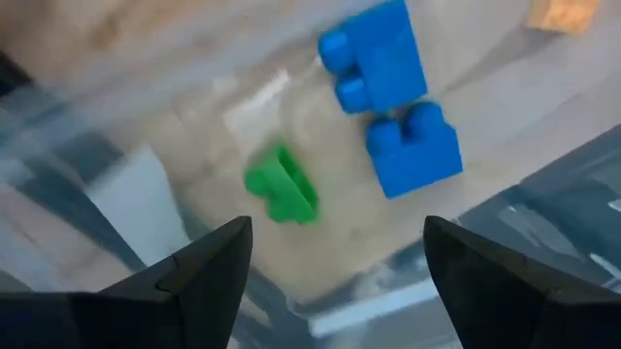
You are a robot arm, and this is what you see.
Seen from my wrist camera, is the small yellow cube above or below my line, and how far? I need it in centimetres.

8.6cm up.

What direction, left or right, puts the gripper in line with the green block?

Left.

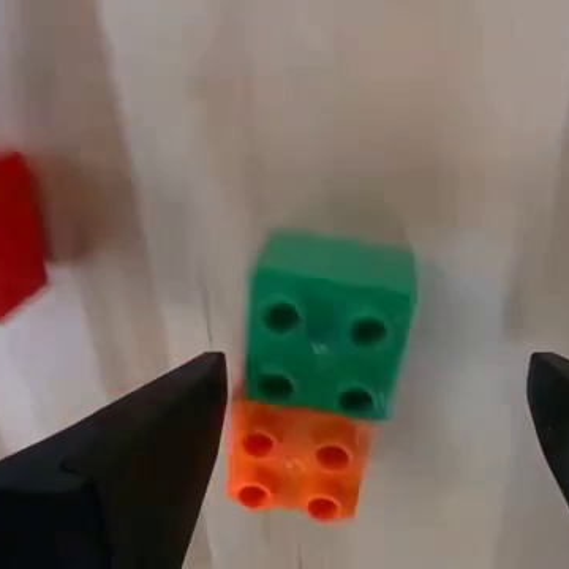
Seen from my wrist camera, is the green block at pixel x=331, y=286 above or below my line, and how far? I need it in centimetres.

2.4cm up.

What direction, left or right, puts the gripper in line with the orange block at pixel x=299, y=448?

Left.

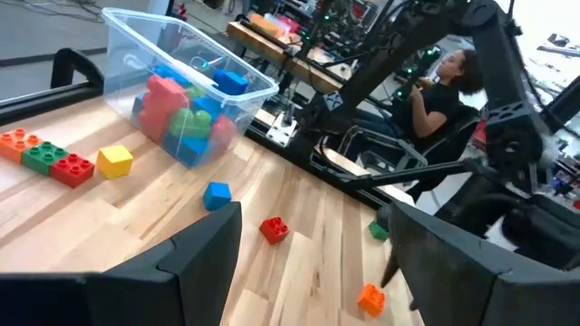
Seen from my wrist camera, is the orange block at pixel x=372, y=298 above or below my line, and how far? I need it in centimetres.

26.8cm down.

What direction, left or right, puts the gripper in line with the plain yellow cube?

Left.

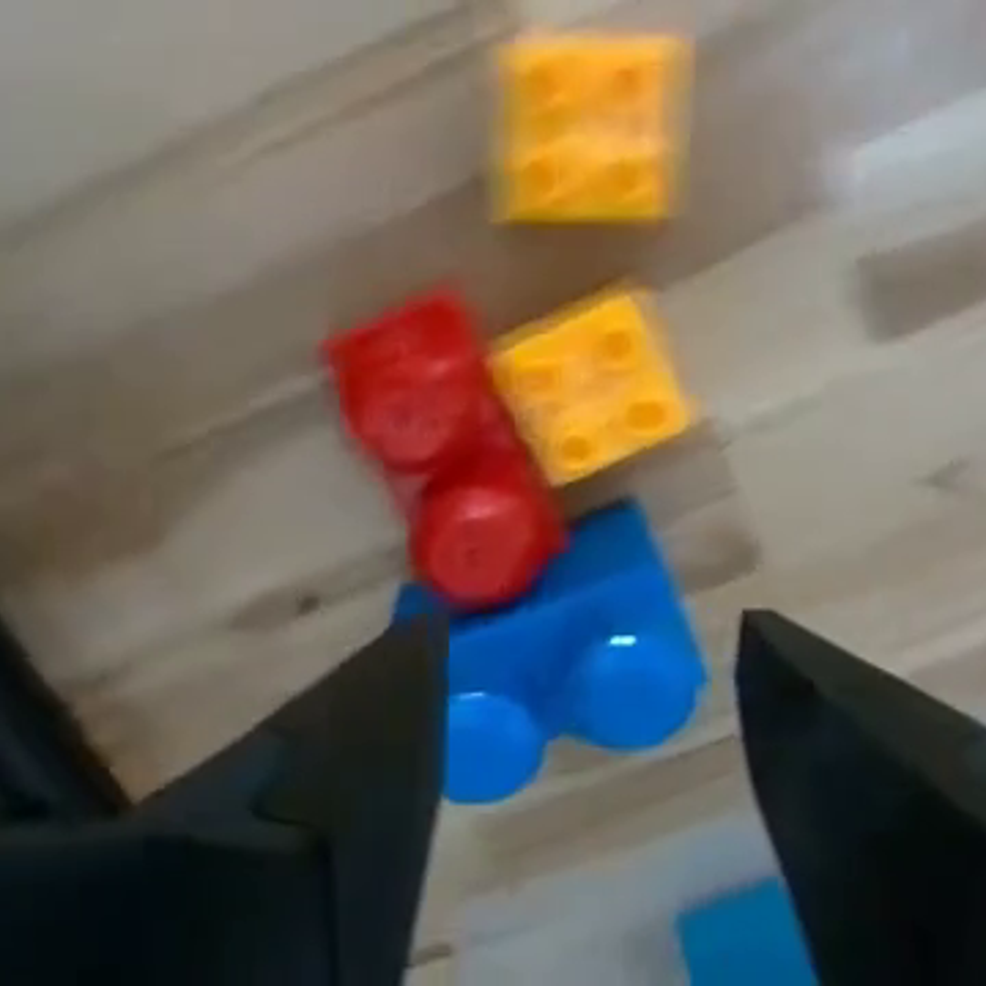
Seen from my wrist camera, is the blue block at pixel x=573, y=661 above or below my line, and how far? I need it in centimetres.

3.3cm down.

